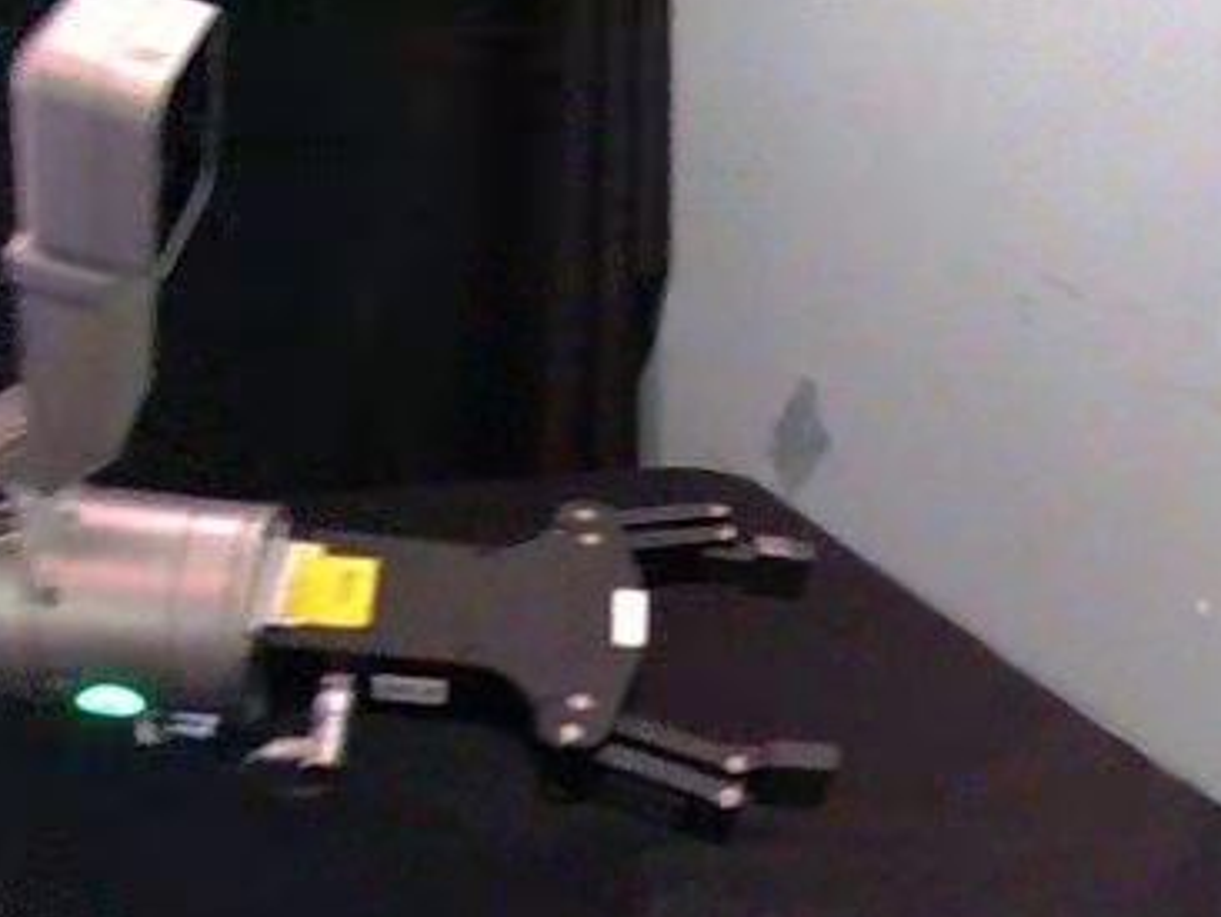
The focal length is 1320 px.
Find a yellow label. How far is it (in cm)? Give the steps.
Pixel: (331, 588)
Edges: (289, 582), (374, 597)
Size in the image = √((374 − 289)² + (597 − 582)²) = 86 px
Actual size ≈ 2.2 cm
Depth = focal length × actual size / size in the image = 1320 × 2.2 / 86 = 33.8 cm
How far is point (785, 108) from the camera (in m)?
0.778
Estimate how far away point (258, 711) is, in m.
0.340
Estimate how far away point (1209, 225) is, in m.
0.514
